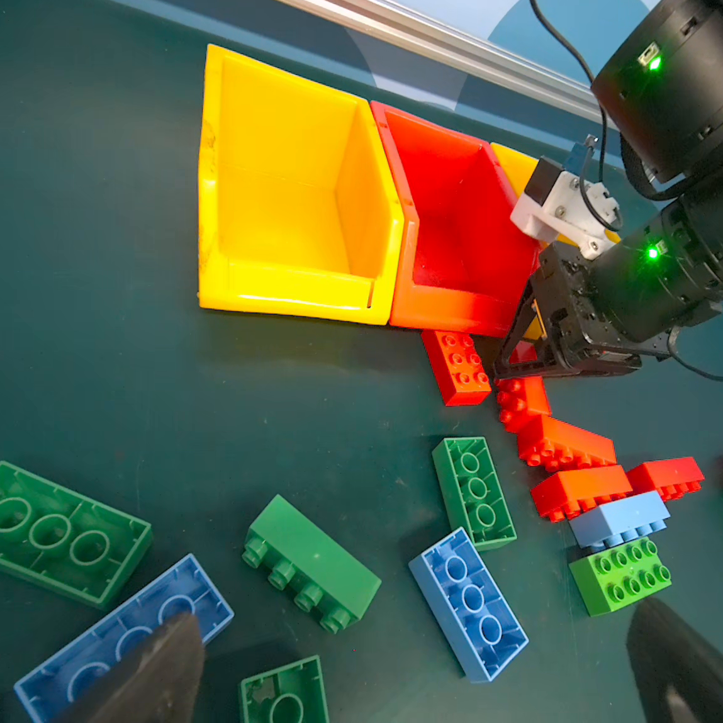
**Knock the green lego at (335, 585) into the blue brick at (469, 606): which way does the blue brick at (469, 606) go on camera, left or right?
[A] left
[B] right**
[B]

**Relative to the green brick at (473, 496), is the camera's pointing error a rightward one?
[A] no
[B] yes**
[A]

**To pass between the green brick at (473, 496) and the green lego at (335, 585) without going around either, which side of the green brick at (473, 496) should the fingers skim past, left or right?
[A] left
[B] right**
[A]

